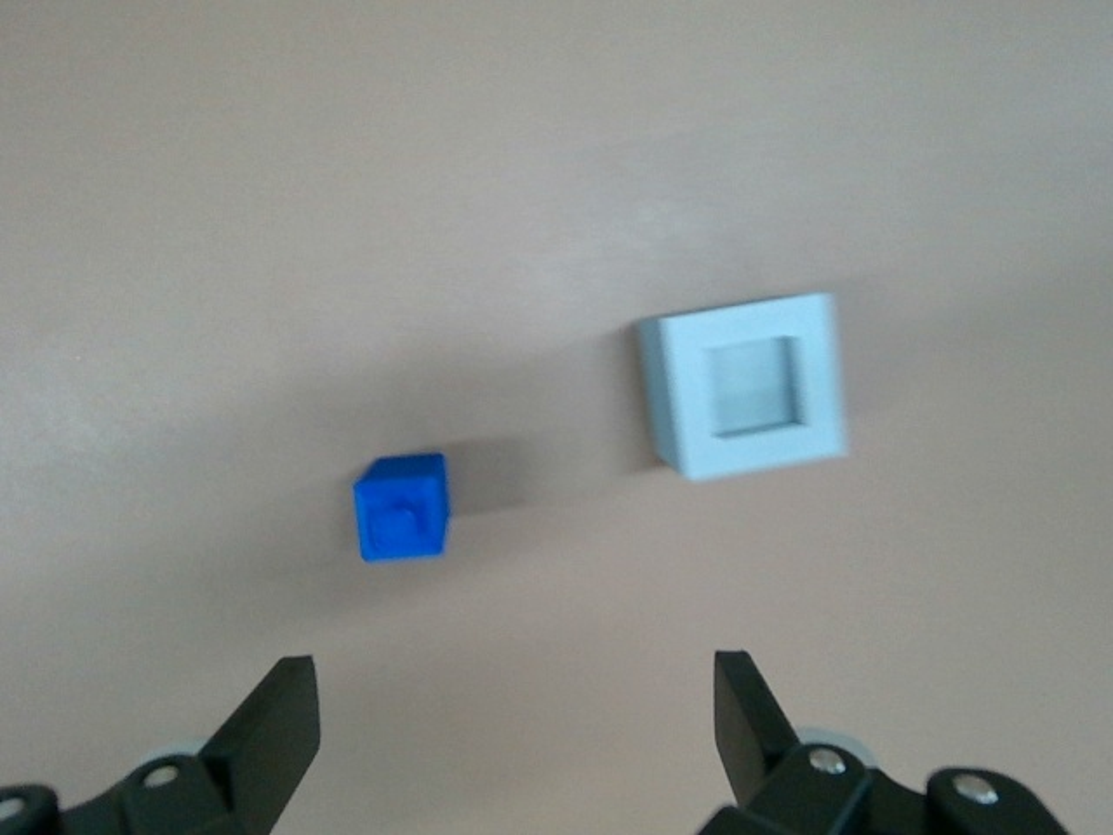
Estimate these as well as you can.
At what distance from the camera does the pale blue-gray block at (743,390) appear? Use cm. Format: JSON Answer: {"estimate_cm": 38}
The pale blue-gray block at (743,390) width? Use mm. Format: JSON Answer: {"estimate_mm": 110}
